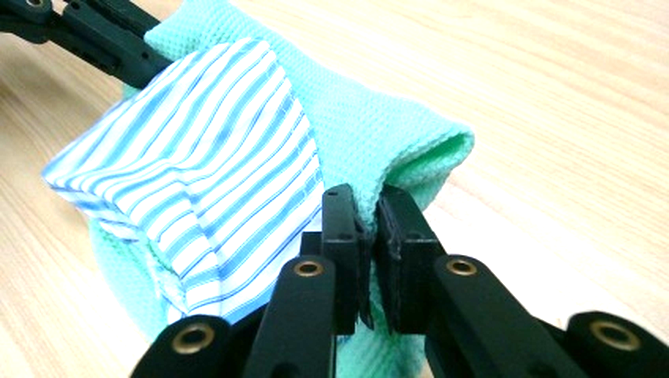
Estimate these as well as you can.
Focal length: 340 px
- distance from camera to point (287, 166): 12.7 centimeters
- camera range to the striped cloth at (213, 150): 13.8 centimeters
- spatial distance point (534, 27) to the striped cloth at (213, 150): 19.3 centimeters
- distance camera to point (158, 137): 13.3 centimeters
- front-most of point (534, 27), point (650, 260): Point (650, 260)
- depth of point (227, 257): 10.9 centimeters
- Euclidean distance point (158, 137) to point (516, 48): 19.1 centimeters
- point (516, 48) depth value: 19.2 centimeters
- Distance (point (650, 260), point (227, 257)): 16.2 centimeters
